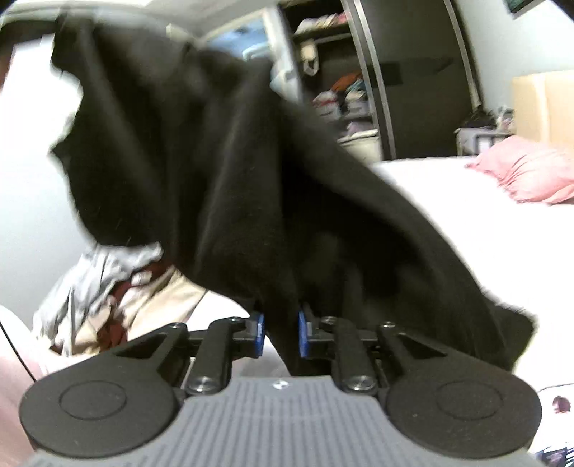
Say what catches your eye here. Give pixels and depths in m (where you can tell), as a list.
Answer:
- bed (466, 230): 0.590 m
- black garment (222, 172)

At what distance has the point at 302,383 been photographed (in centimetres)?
5.8

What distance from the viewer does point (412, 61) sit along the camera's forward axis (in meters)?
1.837

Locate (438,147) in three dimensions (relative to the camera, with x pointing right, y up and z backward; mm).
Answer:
(1451, 888, -2090)

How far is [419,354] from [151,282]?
0.597m

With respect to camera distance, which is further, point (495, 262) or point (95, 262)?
point (95, 262)

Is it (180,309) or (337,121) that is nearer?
(180,309)

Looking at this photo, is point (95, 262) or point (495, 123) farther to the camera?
point (495, 123)

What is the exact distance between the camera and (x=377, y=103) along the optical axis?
2.164 metres

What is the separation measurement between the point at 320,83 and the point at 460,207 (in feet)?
8.397

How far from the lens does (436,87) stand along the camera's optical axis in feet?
6.123

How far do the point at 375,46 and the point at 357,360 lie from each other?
8.949ft

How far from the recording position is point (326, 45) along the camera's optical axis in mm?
2382

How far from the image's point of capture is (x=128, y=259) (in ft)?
1.767

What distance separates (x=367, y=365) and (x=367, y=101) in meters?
2.782

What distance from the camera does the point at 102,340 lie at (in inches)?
17.26

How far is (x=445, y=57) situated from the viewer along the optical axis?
5.541 ft

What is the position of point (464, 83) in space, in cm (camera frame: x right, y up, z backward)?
(167.5, 146.3, -173.7)
